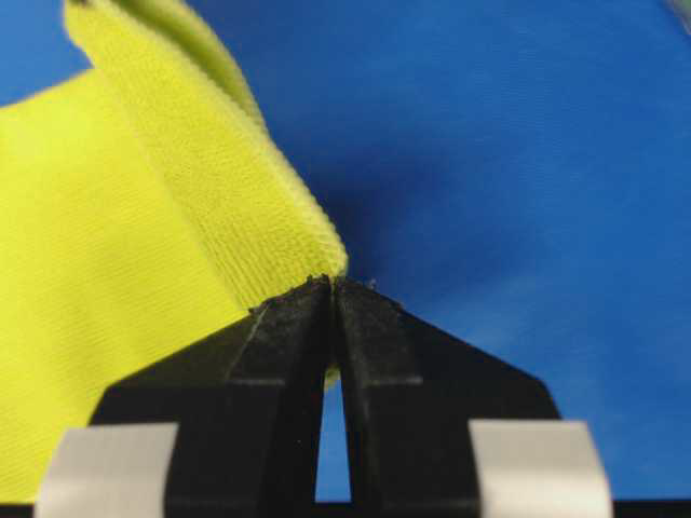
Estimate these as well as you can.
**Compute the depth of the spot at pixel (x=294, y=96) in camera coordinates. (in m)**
around 0.267 m

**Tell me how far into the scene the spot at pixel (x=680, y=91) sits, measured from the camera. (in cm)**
around 26.7 cm

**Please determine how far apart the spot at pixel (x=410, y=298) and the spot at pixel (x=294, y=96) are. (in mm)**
around 89 mm

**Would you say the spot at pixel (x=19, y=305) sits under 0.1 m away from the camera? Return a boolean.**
false

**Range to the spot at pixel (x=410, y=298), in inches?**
around 9.8 in

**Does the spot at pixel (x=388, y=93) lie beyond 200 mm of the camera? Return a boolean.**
true

